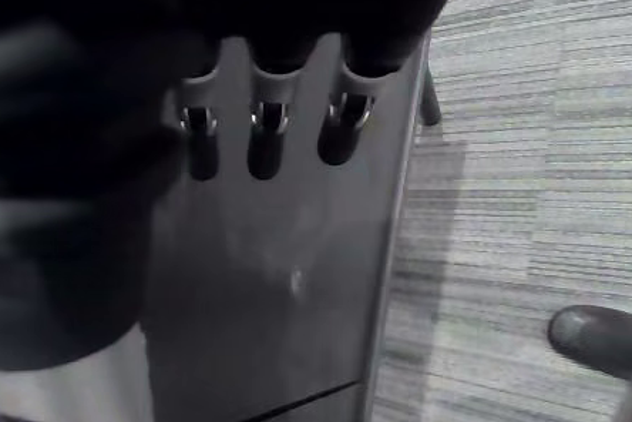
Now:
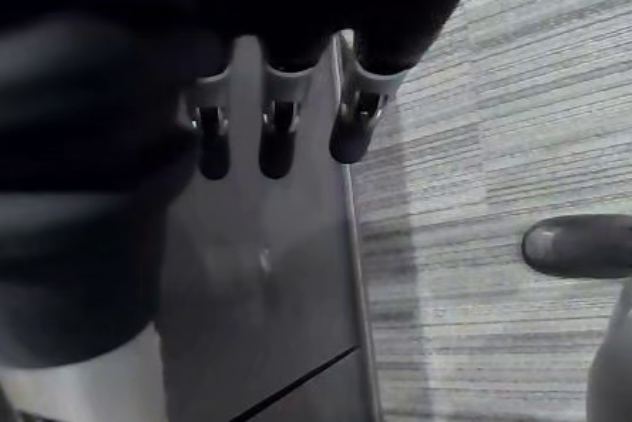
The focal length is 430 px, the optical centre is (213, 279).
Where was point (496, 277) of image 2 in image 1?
[514, 346]
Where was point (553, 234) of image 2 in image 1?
[583, 321]
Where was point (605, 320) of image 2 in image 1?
[609, 418]
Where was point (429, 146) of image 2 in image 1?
[484, 200]
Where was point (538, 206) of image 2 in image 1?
[577, 289]
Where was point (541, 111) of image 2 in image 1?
[606, 197]
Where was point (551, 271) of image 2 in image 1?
[571, 357]
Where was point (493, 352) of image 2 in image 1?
[490, 419]
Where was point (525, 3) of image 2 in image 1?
[621, 85]
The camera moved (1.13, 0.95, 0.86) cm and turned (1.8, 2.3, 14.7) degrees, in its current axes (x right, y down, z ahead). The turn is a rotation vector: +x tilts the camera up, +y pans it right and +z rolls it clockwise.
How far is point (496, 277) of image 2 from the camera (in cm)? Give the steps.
Match in image 1: (514, 346)
Lens distortion: small
With the camera's turn undone = (514, 346) rotated by (-1.8, -2.3, -14.7) degrees = (498, 283)
Parallax in y = 283 - 277 = 6 px, too small to triangulate
Estimated depth ≈ 56.0 cm
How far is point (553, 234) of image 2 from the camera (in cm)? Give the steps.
Match in image 1: (583, 321)
Lens distortion: small
With the camera's turn undone = (583, 321) rotated by (-1.8, -2.3, -14.7) degrees = (554, 243)
Parallax in y = 243 - 234 = 9 px, too small to triangulate
Estimated depth ≈ 52.0 cm
